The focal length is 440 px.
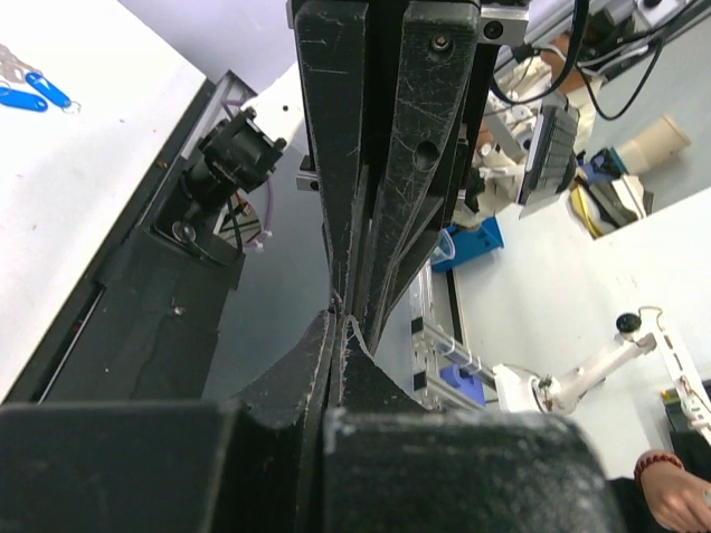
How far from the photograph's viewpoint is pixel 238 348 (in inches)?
20.65

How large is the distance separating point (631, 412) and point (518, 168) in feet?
3.937

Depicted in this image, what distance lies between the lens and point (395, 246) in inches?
6.00

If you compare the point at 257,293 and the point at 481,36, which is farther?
the point at 257,293

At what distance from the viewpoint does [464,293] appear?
2829 mm

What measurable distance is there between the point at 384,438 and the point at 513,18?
5.82 inches

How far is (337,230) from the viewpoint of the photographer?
0.505ft

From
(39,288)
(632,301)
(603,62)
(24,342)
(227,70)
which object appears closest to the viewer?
(24,342)

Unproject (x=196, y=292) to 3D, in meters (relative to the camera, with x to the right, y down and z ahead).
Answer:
(-0.186, 0.030, 0.511)

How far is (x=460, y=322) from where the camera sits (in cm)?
272.5

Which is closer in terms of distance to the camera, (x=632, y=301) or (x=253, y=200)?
(x=253, y=200)

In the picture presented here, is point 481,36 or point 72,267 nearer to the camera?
point 481,36

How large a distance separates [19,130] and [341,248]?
1.530ft

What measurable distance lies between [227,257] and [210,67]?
0.397 m

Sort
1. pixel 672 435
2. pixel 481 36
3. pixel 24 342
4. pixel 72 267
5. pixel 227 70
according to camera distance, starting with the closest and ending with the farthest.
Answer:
1. pixel 481 36
2. pixel 24 342
3. pixel 72 267
4. pixel 227 70
5. pixel 672 435

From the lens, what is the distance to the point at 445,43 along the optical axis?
131 mm

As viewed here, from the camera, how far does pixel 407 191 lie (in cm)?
14.9

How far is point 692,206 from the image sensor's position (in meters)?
2.140

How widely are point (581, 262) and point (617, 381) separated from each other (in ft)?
2.295

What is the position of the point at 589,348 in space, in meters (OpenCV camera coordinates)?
(1.121, 0.390, 2.095)

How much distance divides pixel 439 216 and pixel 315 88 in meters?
0.081

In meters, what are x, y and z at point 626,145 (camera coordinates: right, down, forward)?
(1.654, -0.737, 2.675)

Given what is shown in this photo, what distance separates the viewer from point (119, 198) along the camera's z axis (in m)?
0.497
